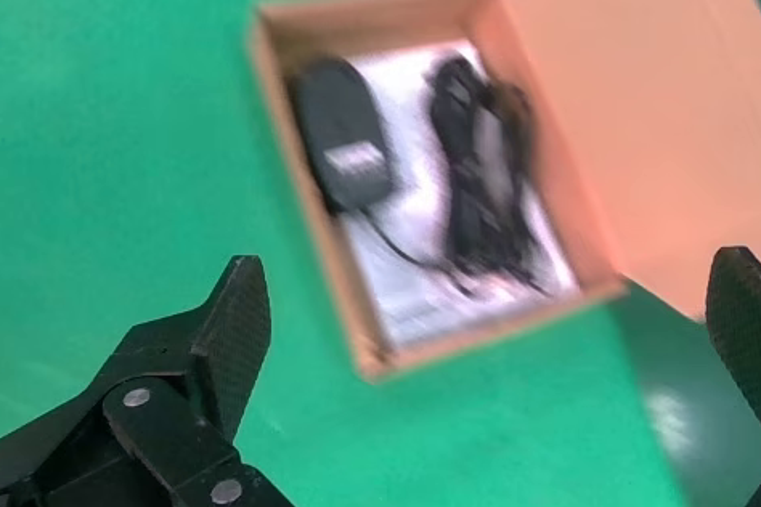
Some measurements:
The object referred to as the mouse is roughly 10.8 cm long.
In this image, the depth of the box @ (686, 164) is roughly 52.0 cm.
The real width of the mouse is roughly 5.5 cm.
In camera coordinates, the mouse has a depth of 46.8 cm.
Going straight from the mouse @ (336, 111) to the box @ (686, 164) covers 25.9 cm.
